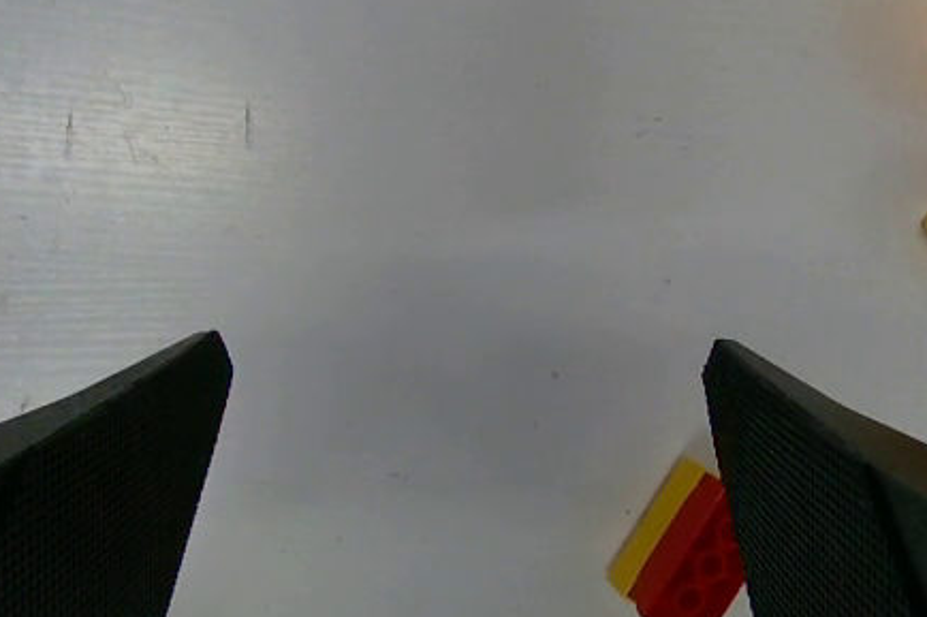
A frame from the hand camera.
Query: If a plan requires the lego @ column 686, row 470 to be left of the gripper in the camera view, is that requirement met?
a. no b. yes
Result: a. no
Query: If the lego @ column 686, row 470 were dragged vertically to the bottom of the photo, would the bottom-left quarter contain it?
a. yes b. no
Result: b. no
